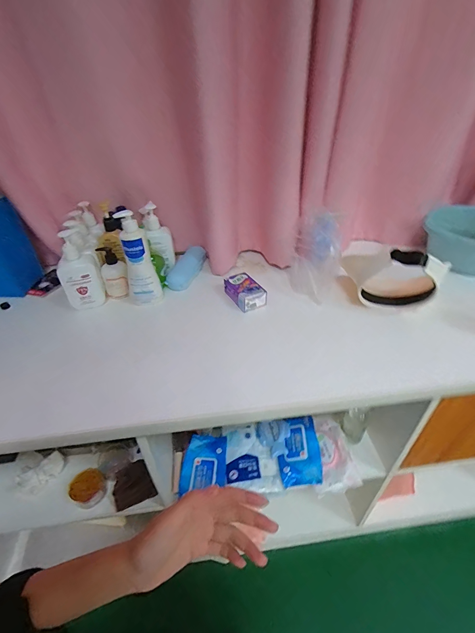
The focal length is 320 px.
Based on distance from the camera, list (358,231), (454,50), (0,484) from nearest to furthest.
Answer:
1. (454,50)
2. (0,484)
3. (358,231)

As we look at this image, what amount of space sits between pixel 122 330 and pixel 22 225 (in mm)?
347

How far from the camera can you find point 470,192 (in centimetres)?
100.0

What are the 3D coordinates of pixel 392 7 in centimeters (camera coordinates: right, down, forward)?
(31.5, -62.9, 64.7)

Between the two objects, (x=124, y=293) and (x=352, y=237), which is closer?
(x=124, y=293)

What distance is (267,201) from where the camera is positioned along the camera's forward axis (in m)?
0.919

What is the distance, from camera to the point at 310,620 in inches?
40.90

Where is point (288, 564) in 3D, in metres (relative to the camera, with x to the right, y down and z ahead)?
(0.186, 0.908, 1.163)

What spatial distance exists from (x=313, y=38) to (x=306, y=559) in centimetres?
154.0

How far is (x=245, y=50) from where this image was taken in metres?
0.717

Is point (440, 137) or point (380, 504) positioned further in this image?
point (380, 504)

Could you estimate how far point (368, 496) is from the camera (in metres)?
1.162

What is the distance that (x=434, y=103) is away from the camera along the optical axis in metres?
0.812

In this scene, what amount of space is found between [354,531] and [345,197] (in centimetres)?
117.4

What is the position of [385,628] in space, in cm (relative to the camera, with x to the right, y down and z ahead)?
(48.4, 101.9, 103.6)

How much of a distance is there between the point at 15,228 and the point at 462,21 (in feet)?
3.650

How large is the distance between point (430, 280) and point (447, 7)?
22.38 inches

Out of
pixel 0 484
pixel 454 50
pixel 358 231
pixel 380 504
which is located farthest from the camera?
pixel 380 504

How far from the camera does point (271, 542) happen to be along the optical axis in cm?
116.4

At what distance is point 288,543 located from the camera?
3.897 ft

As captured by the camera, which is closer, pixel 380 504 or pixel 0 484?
pixel 0 484

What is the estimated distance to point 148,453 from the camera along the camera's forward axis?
3.180 feet

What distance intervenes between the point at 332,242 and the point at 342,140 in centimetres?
29.5
